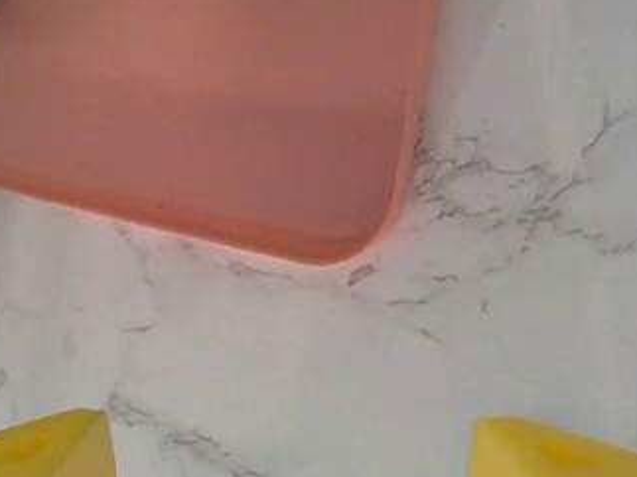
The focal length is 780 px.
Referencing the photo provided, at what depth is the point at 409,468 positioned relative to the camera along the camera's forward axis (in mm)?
291

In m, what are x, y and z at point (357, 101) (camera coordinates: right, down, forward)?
(0.015, -0.053, 0.296)

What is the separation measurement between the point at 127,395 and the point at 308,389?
99 millimetres

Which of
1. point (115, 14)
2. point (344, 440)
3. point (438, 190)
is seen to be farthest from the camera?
point (115, 14)

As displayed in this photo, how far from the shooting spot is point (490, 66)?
0.891 ft

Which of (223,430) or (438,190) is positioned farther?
(223,430)

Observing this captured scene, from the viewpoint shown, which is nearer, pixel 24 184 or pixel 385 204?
pixel 385 204

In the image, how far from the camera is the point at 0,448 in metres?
0.081

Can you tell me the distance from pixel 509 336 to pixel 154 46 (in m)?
0.203

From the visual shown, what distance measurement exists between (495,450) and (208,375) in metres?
0.264

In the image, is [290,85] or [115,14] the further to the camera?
[115,14]

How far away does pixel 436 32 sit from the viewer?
28.2 cm

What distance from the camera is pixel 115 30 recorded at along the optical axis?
36.4 cm

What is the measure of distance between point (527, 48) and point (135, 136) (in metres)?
0.184

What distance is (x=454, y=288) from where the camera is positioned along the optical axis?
0.281 meters

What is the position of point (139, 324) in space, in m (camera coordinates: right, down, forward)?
(-0.083, 0.039, 0.360)

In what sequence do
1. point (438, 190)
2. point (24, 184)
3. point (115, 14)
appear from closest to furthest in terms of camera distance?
point (438, 190) < point (115, 14) < point (24, 184)

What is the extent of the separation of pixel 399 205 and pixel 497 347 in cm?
6.0

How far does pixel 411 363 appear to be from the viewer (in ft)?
0.950

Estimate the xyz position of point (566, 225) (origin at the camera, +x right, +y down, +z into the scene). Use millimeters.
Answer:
(82, -5, 260)

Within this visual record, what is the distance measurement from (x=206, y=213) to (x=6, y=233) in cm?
14.0

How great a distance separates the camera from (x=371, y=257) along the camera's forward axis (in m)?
0.298

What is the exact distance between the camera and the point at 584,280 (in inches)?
10.13
